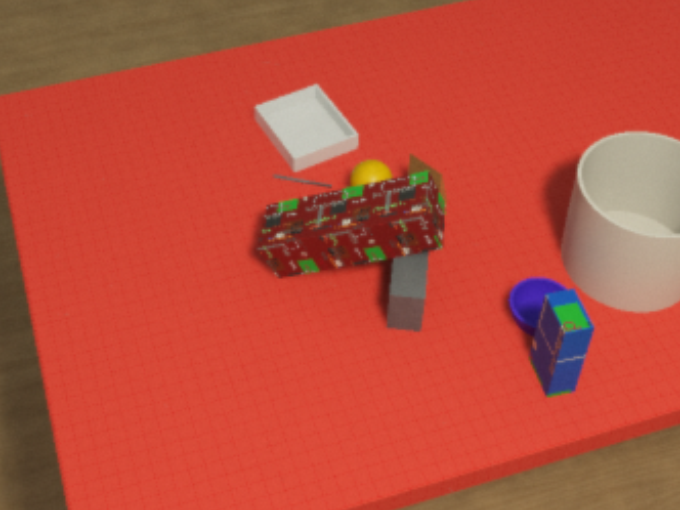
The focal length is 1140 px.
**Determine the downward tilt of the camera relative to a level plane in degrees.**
50

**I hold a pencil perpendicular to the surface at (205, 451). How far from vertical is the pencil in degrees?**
0

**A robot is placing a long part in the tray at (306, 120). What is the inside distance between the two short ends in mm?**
83

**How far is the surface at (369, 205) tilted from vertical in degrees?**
65

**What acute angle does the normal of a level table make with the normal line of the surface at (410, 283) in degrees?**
0

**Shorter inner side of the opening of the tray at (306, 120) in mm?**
70

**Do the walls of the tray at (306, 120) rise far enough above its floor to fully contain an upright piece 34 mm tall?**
no

